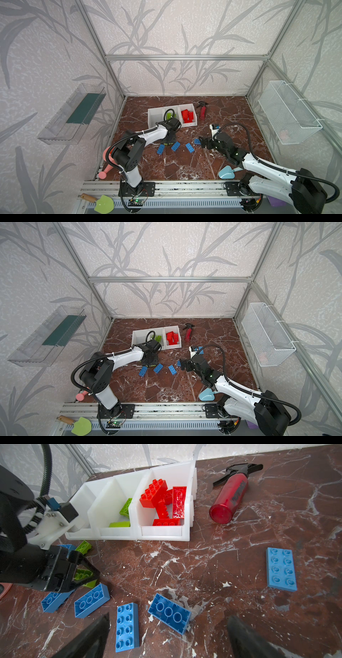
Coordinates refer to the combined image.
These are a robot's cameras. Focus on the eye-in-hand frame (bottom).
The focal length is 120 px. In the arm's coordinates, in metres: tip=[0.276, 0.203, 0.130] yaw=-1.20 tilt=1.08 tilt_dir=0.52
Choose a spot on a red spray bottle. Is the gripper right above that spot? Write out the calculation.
Red spray bottle: pixel (229, 497)
Where the gripper would land: (184, 628)
Gap right in the image ≈ 0.114 m
Gap up in the image ≈ 0.204 m
Image right, in the arm's axes = (cos(yaw), sin(yaw)) = (cos(-1.20), sin(-1.20)) = (0.362, -0.932)
Image up, in the arm's axes = (-sin(yaw), cos(yaw)) = (0.932, 0.362)
Move = gap right * image right + gap up * image up = 0.114 * (0.362, -0.932) + 0.204 * (0.932, 0.362) = (0.231, -0.032) m
Target = tip + move = (0.276, 0.203) + (0.231, -0.032) = (0.507, 0.171) m
Length of the move = sqrt(0.231^2 + (-0.032)^2) = 0.233 m
Lined up (within 0.02 m)? 0.233 >= 0.02, so no
